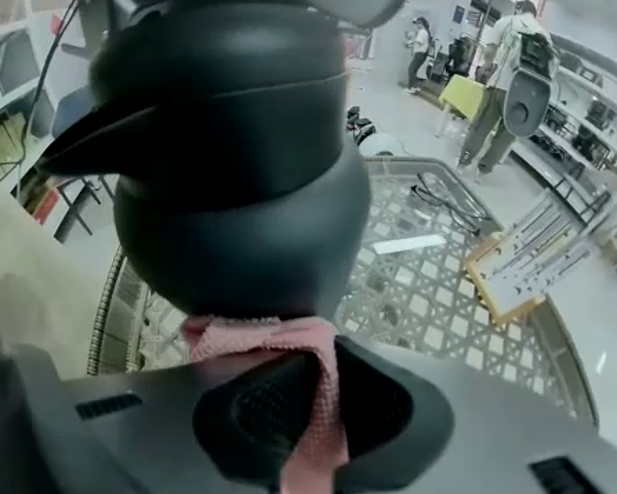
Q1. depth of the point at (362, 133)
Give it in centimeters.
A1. 109.8 cm

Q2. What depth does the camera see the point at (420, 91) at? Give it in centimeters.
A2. 334.4 cm

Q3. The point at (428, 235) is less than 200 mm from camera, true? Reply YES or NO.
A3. NO

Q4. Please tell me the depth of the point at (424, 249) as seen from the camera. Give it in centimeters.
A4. 27.6 cm

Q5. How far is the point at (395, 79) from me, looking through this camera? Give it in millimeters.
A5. 3761 mm

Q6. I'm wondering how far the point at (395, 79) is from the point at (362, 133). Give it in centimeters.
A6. 451.5 cm

